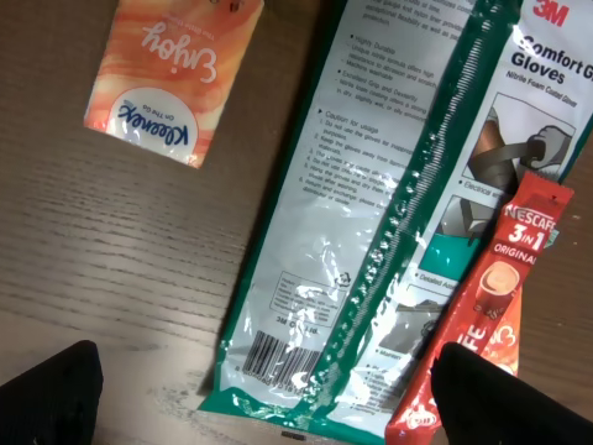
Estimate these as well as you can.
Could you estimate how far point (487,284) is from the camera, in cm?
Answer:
20.5 centimetres
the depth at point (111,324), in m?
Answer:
0.211 metres
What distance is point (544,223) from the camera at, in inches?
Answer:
7.8 inches
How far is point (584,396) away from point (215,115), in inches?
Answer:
13.3 inches
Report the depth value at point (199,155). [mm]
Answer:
169 millimetres
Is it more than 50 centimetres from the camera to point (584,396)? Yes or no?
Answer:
No
